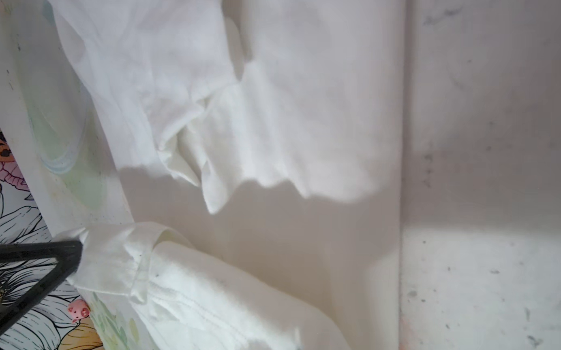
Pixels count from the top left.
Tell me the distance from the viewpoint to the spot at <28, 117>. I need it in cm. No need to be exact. 40 cm
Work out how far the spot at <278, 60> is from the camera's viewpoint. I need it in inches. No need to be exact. 5 in
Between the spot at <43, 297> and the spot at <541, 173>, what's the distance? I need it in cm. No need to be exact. 29 cm
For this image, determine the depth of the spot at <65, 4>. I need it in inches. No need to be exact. 8 in
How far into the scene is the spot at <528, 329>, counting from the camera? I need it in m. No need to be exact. 0.08 m
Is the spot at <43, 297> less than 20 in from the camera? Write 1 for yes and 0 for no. 1
